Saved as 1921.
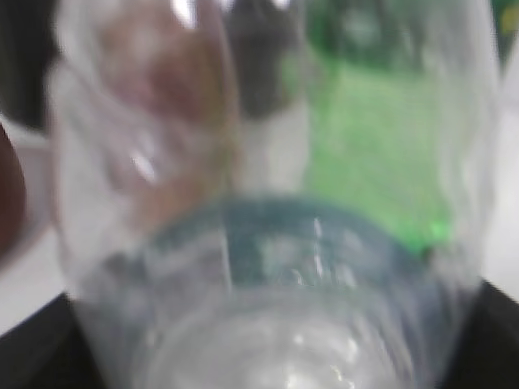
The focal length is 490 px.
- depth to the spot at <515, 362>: 7.3 centimeters
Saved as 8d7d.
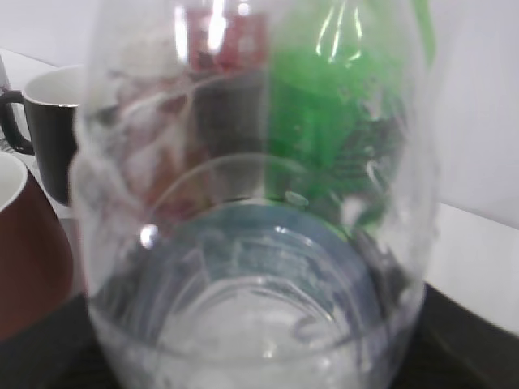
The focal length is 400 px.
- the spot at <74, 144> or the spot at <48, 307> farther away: the spot at <74, 144>
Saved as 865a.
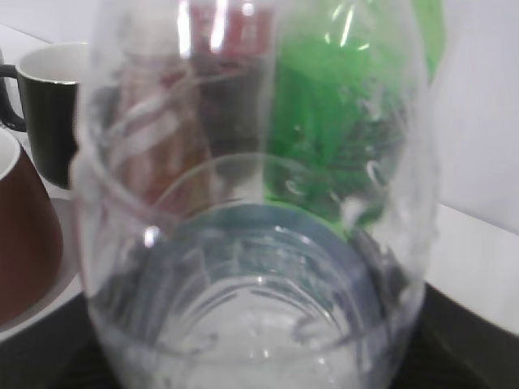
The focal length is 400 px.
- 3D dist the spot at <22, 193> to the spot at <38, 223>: 2.2 centimeters
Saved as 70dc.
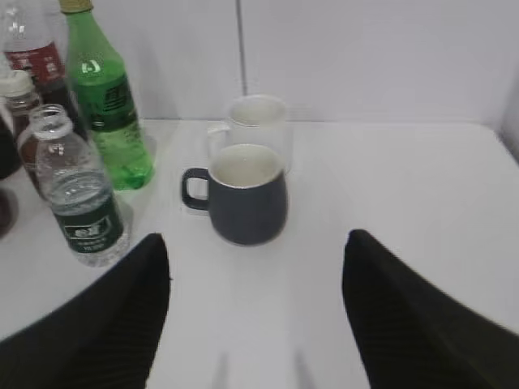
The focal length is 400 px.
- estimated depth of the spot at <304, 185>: 49.9 centimeters
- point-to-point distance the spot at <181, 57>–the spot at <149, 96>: 8.8 centimeters
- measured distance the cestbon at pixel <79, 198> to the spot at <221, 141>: 24.6 centimeters
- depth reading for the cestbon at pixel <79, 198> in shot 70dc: 36.0 centimeters
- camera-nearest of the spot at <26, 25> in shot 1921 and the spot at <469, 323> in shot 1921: the spot at <469, 323> in shot 1921
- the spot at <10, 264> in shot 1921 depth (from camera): 19.7 centimeters
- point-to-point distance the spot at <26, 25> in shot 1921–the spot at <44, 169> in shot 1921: 6.9 centimeters
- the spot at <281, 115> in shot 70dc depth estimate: 50.1 centimeters
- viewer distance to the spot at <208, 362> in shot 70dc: 33.1 centimeters
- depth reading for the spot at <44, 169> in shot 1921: 24.4 centimeters
